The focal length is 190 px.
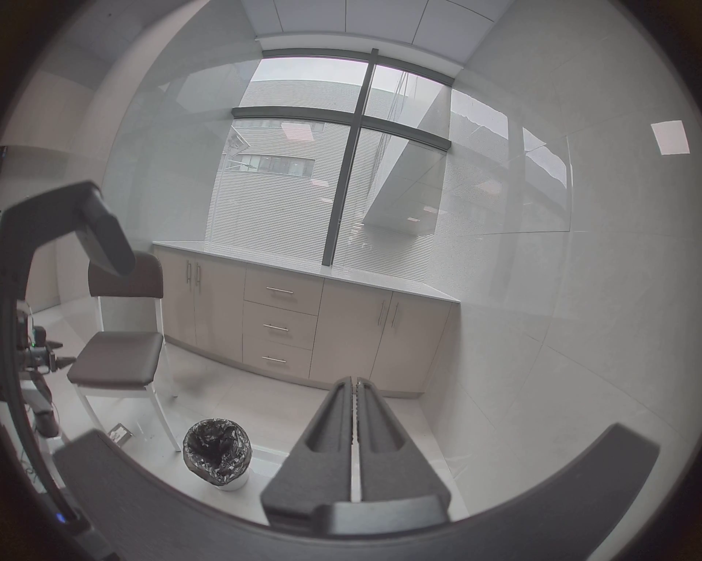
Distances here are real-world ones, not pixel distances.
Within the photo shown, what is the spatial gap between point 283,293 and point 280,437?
0.76 m

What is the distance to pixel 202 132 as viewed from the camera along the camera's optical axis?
3.280ft

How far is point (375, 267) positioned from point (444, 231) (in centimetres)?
60.4

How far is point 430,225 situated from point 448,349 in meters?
0.99

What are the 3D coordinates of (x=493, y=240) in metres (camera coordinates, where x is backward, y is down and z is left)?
(-0.797, -0.203, -0.719)

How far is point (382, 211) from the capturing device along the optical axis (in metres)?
1.45

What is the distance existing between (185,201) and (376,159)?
156.6 cm

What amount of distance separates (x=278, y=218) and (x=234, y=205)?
1.461ft

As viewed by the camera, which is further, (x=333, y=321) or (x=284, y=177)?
(x=284, y=177)

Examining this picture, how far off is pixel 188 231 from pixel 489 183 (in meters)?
2.15

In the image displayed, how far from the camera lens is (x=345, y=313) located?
1.03 meters

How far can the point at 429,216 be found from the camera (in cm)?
147.3

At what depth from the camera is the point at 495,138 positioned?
0.75 m

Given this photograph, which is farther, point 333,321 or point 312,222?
point 312,222

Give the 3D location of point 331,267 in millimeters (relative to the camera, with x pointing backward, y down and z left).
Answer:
(-1312, -94, 135)

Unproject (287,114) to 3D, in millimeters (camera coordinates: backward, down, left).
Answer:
(-1271, -1454, 551)

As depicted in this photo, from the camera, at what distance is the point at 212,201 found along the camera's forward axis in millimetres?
1410

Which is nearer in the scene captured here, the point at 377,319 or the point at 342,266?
the point at 377,319

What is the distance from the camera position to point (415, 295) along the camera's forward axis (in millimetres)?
1015

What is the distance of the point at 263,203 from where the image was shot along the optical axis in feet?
4.71

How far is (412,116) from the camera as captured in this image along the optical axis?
1.32 m
